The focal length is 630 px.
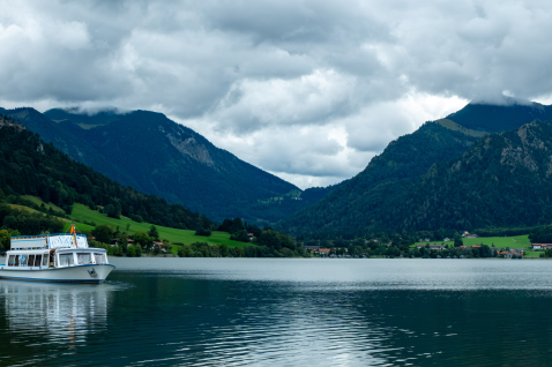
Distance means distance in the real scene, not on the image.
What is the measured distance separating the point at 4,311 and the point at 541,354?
43.8 m

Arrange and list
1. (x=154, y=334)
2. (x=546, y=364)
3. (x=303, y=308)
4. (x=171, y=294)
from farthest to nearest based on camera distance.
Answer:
(x=171, y=294), (x=303, y=308), (x=154, y=334), (x=546, y=364)

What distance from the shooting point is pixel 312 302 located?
69171 millimetres

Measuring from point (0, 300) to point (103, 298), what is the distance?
34.9 feet

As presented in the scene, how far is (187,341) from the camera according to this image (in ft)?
134

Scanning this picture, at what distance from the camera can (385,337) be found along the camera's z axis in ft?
145

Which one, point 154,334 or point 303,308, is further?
point 303,308

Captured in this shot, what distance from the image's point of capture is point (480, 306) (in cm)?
6790

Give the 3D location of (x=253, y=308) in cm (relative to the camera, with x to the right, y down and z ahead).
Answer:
(-223, 1231, 6162)

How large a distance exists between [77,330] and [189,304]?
69.8 feet

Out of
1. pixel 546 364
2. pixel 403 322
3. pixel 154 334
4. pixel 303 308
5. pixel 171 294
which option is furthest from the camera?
pixel 171 294

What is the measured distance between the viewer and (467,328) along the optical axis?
49728mm

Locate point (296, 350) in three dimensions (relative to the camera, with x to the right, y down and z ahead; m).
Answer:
(1.23, 10.23, 38.58)

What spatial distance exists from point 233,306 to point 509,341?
28505mm

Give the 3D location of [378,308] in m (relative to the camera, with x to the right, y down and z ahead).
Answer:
(10.32, 12.67, 63.98)

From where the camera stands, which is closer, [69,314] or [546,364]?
[546,364]

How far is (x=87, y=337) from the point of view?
41396 millimetres

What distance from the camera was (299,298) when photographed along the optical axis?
2968 inches

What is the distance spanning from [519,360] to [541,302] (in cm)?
3933

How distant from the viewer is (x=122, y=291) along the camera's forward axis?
7843 cm

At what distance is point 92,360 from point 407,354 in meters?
18.2

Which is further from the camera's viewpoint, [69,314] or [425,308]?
[425,308]

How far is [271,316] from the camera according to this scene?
181 feet
